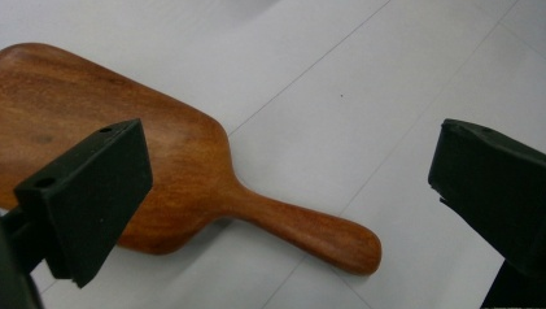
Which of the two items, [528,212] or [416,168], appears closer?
[528,212]

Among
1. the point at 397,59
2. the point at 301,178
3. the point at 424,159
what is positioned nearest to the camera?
the point at 301,178

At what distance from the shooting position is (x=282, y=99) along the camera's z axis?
214mm

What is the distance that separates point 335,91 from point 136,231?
0.170 metres

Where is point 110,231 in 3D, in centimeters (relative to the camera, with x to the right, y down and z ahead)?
(-4.1, 2.0, 7.1)

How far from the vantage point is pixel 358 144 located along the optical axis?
21.2 cm

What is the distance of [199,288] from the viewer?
0.533 ft

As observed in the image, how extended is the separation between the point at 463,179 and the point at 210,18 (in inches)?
8.50

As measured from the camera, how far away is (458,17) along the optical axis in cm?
27.8

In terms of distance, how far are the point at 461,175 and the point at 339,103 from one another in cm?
14.8

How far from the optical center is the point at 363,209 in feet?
0.640

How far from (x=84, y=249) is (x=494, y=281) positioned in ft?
0.787

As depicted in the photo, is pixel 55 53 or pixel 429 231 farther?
pixel 429 231

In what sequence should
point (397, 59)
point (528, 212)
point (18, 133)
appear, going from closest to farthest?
1. point (528, 212)
2. point (18, 133)
3. point (397, 59)

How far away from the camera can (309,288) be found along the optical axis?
172 millimetres

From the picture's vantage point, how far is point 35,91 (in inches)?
5.22

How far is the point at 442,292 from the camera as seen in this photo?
18.5cm

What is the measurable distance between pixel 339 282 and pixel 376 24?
0.221 meters

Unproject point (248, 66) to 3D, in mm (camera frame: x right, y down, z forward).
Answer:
(-19, -68, 219)

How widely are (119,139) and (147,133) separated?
75 mm

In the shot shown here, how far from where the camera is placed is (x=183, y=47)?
215mm

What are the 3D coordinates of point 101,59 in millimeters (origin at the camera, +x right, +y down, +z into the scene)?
(-122, -68, 200)

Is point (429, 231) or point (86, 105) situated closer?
point (86, 105)
